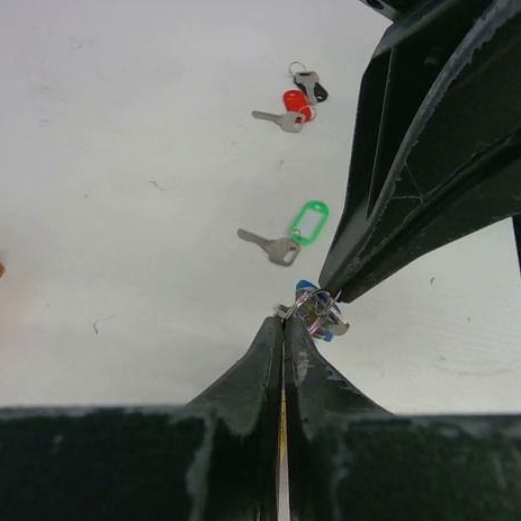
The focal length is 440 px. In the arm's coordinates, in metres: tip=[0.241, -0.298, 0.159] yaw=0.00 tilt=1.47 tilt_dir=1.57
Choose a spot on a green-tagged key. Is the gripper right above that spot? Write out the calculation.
Green-tagged key: pixel (310, 222)
Spot straight below the gripper: (286, 431)
Error right in the picture ~ 0.020 m
Error up in the picture ~ 0.164 m
Picture right, in the arm's axes = (cos(yaw), sin(yaw)) = (cos(0.00), sin(0.00)) = (1.000, 0.000)
Picture up, in the arm's axes = (-sin(yaw), cos(yaw)) = (0.000, 1.000)
Move = error right * picture right + error up * picture up = 0.020 * (1.000, 0.000) + 0.164 * (0.000, 1.000) = (0.020, 0.164) m
Target = tip + move = (0.241, -0.298) + (0.020, 0.164) = (0.261, -0.134) m
Distance to move = sqrt(0.020**2 + 0.164**2) = 0.165 m
Lined up (within 0.02 m)? 0.165 >= 0.02, so no
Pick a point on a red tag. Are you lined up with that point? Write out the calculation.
Red tag: pixel (295, 98)
Spot straight below the gripper: (286, 431)
Error right in the picture ~ 0.010 m
Error up in the picture ~ 0.317 m
Picture right, in the arm's axes = (cos(yaw), sin(yaw)) = (cos(0.00), sin(0.00)) = (1.000, 0.000)
Picture up, in the arm's axes = (-sin(yaw), cos(yaw)) = (0.000, 1.000)
Move = error right * picture right + error up * picture up = 0.010 * (1.000, 0.000) + 0.317 * (0.000, 1.000) = (0.010, 0.317) m
Target = tip + move = (0.241, -0.298) + (0.010, 0.317) = (0.251, 0.019) m
Distance to move = sqrt(0.010**2 + 0.317**2) = 0.317 m
Lined up (within 0.02 m)? 0.317 >= 0.02, so no
